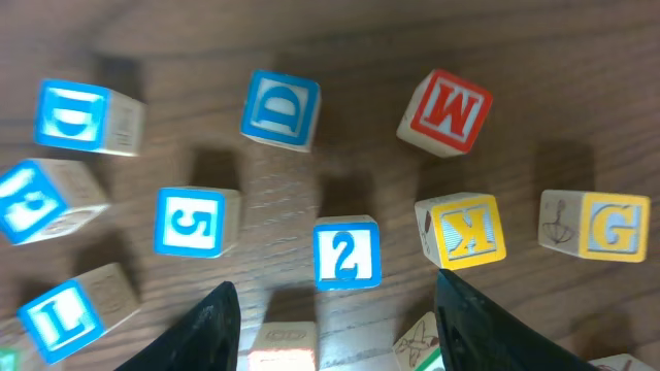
the cube located at (281, 113) side relative to gripper (left/right) = left
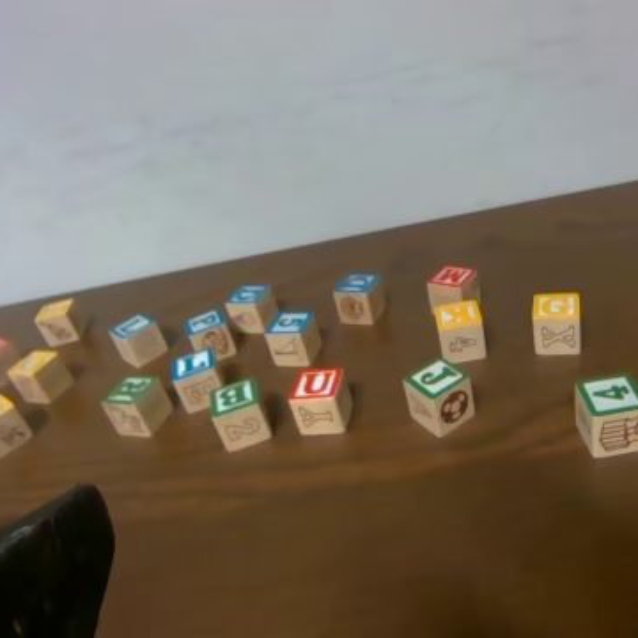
the cube located at (614, 408) side relative to gripper (left/right) = right
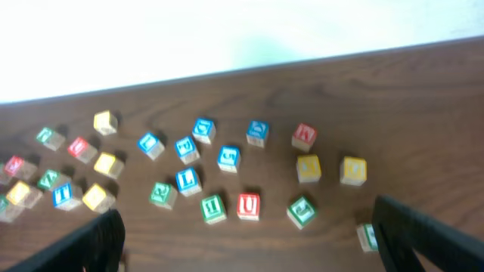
the cube located at (214, 214) side relative to gripper (left/right) = left
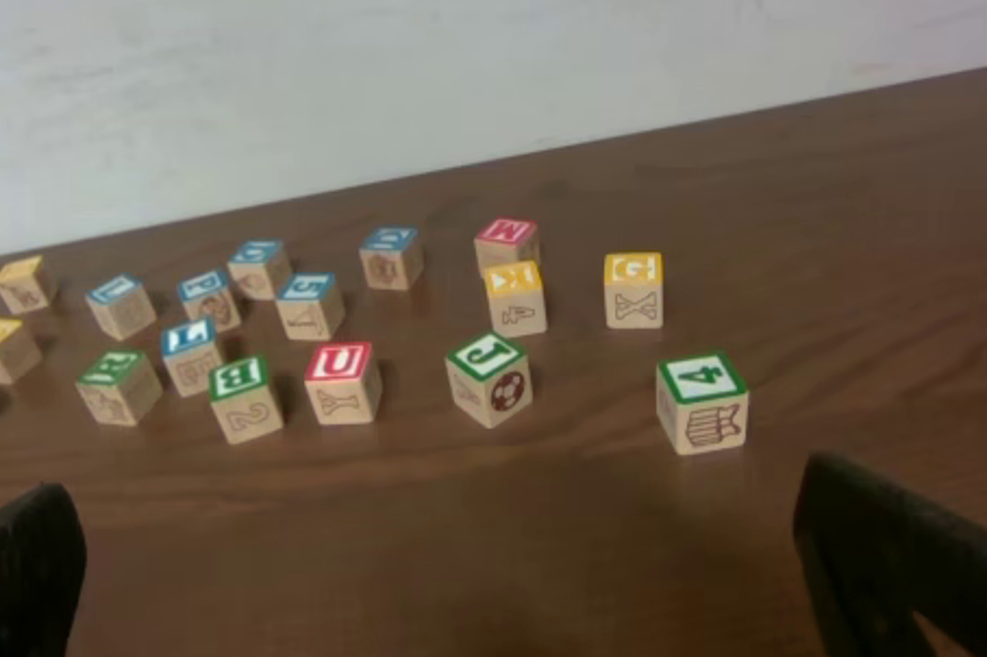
the cube located at (703, 397) side relative to gripper (left/right) = right
